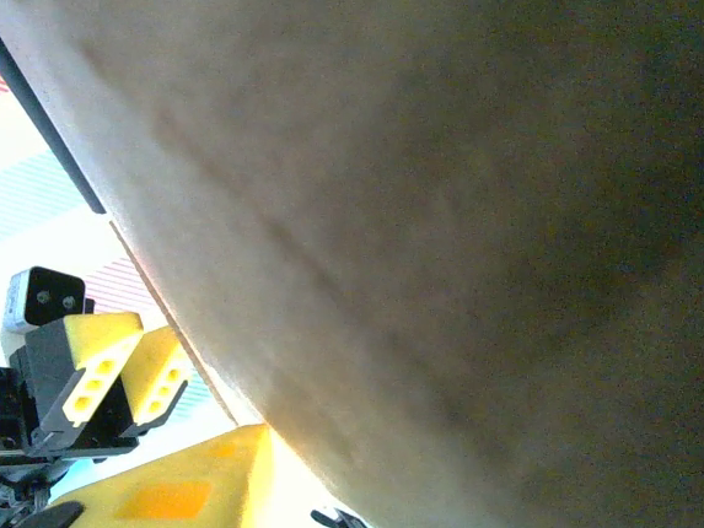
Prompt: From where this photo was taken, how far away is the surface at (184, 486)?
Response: approx. 6.9 centimetres

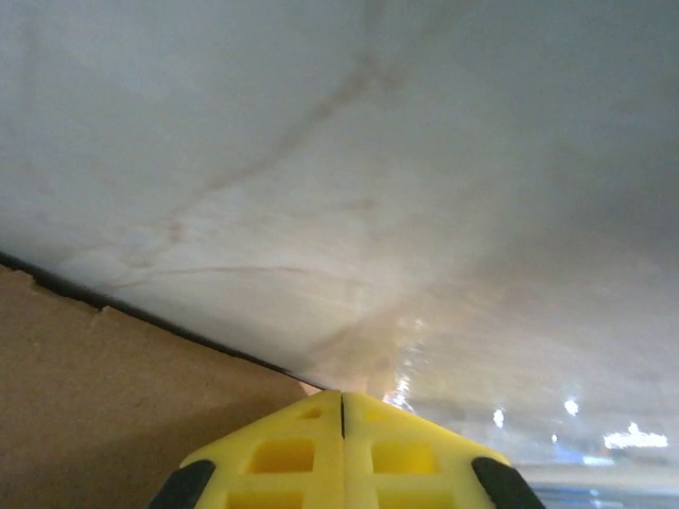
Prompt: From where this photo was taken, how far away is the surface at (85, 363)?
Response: approx. 7.7 centimetres

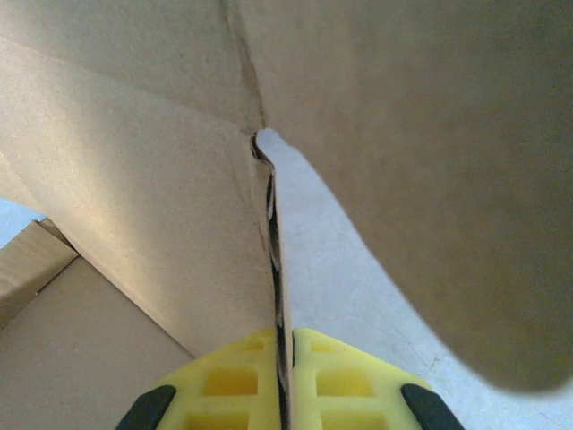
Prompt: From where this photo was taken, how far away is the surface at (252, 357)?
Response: approx. 7.5 centimetres

